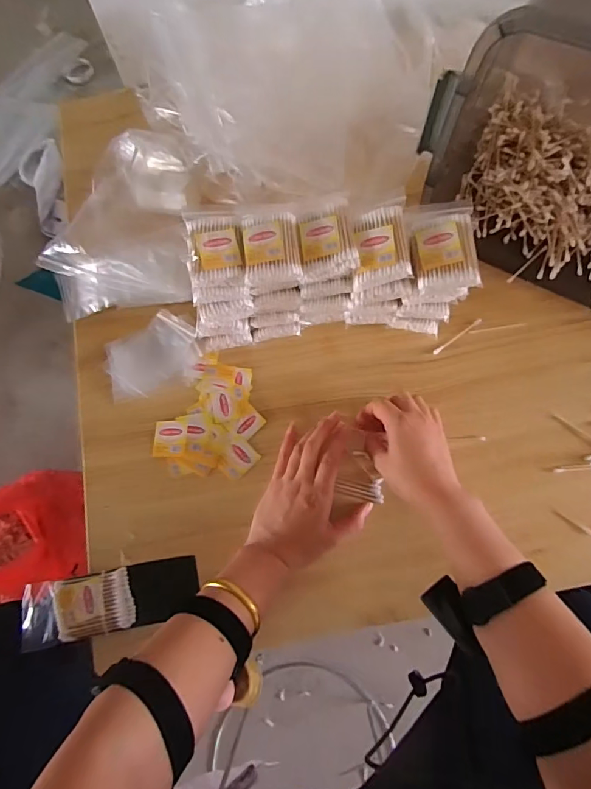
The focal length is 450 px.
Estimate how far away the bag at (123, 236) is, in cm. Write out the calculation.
Opposite edges: (129, 129), (128, 307)
Physical size ≈ 22.9 cm
Size in pixels = √((129 - 128)² + (307 - 129)²) = 178 px
Distance from the camera = focal length · physical size / size in pixels = 450 · 22.9 / 178 = 57.9 cm
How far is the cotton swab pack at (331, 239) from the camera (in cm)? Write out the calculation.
Opposite edges: (326, 205), (326, 281)
Physical size ≈ 7.7 cm
Size in pixels = 281 - 205 = 76 px
Distance from the camera = focal length · physical size / size in pixels = 450 · 7.7 / 76 = 45.6 cm
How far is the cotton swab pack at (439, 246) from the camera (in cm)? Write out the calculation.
Opposite edges: (437, 204), (449, 300)
Physical size ≈ 9.7 cm
Size in pixels = √((449 - 437)² + (300 - 204)²) = 97 px
Distance from the camera = focal length · physical size / size in pixels = 450 · 9.7 / 97 = 45.0 cm
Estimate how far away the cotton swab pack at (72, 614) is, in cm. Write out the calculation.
Opposite edges: (21, 620), (134, 599)
Physical size ≈ 12.3 cm
Size in pixels = √((134 - 21)² + (620 - 599)²) = 115 px
Distance from the camera = focal length · physical size / size in pixels = 450 · 12.3 / 115 = 48.1 cm
